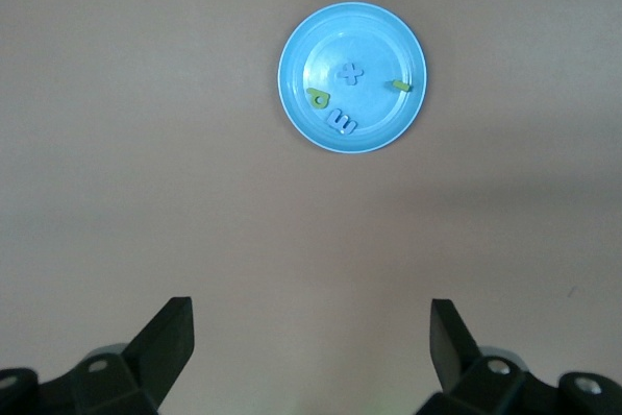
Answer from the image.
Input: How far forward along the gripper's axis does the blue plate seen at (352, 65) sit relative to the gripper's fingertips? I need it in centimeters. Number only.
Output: 40.9
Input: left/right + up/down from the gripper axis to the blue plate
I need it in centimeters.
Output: right 3.2 / up 17.0
